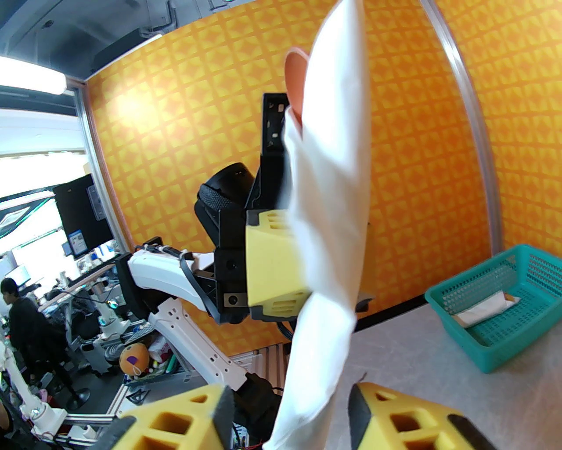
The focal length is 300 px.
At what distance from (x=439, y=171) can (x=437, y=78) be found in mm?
270

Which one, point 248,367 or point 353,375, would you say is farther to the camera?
point 248,367

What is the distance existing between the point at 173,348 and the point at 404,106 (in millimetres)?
921

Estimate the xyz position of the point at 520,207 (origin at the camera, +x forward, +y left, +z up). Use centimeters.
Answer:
(59.7, -64.5, 9.7)

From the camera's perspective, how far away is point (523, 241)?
2.033ft

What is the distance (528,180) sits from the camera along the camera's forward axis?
0.532 meters

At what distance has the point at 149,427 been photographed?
0.057 meters

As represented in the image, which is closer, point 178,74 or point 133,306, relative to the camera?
point 133,306

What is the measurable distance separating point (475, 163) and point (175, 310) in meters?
0.840

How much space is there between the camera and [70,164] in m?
3.105

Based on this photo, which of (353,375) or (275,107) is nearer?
(275,107)

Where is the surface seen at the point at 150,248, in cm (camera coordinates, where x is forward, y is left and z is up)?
(41.5, 20.4, -0.9)

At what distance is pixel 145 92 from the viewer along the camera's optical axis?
611mm

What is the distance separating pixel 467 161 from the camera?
2.266 feet

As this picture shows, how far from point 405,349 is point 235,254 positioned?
1.866 feet

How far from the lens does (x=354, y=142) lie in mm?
78

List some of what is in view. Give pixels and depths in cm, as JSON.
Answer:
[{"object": "napkin", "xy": [334, 211], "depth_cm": 8.0}, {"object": "white paper tube", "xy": [482, 306], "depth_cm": 56.4}]

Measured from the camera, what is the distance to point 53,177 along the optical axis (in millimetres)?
2892
